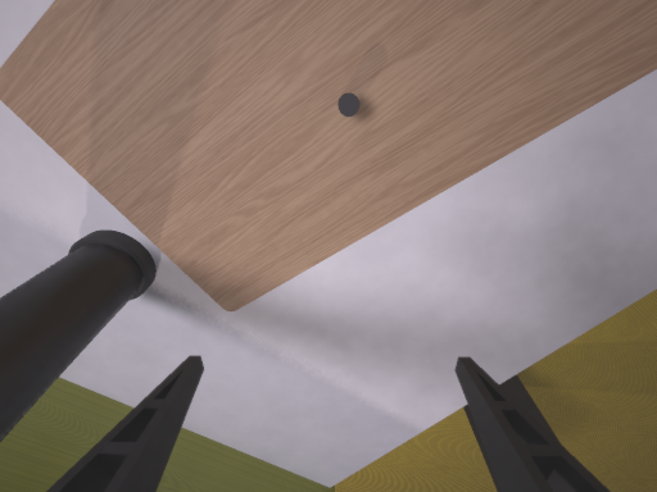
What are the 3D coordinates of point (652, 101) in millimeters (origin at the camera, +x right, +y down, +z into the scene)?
(298, -133, 273)

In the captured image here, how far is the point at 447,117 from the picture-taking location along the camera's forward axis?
0.922 ft

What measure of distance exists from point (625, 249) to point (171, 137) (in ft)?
1.693

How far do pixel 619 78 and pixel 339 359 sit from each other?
0.436m

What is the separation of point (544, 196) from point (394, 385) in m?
0.333

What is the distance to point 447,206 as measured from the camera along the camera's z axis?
12.78 inches

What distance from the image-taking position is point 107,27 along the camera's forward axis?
252 millimetres

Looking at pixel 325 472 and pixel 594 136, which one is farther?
pixel 325 472

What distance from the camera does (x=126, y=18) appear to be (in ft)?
0.816

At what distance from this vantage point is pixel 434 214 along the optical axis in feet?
1.079

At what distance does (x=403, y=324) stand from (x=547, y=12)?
34.9 cm

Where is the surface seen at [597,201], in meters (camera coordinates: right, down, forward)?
(0.289, -0.048, 0.319)

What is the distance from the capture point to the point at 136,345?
0.431 m

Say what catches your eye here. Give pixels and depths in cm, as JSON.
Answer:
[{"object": "cap", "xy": [348, 104], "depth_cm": 25.7}]

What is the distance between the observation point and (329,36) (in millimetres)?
253

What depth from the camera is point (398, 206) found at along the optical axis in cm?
32.4

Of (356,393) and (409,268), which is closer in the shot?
(409,268)

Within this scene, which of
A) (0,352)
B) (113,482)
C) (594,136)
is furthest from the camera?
(594,136)
